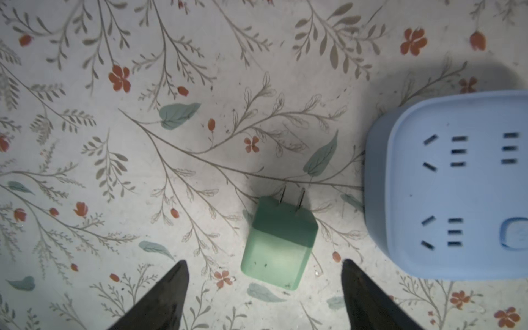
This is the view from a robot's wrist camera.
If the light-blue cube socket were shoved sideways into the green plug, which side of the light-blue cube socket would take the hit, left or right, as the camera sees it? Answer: left
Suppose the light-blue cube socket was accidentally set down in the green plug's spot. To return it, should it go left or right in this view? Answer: right
